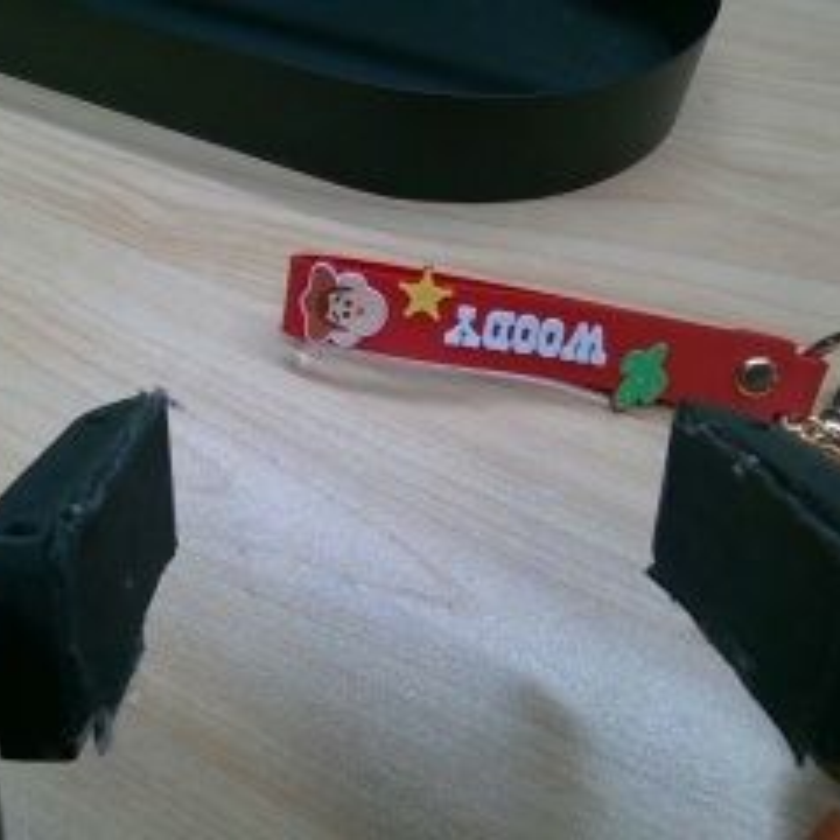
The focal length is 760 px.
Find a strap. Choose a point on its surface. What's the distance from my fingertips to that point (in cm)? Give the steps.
Where the fingertips would meet: at (412, 464), depth ≈ 11.2 cm
Strap: at (393, 309), depth ≈ 15.2 cm
Ahead = object depth - fingertip depth = 15.2 - 11.2 = 4.0 cm
Right of the fingertips ≈ -0.1 cm
Down from the fingertips ≈ -2.8 cm
Straight-line distance = sqrt(ahead^2 + right^2 + down^2) = sqrt(4.0^2 + (-0.1)^2 + (-2.8)^2) = 4.9 cm
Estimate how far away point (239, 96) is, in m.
0.197
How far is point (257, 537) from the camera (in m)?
0.138
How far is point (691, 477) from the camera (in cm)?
9.1
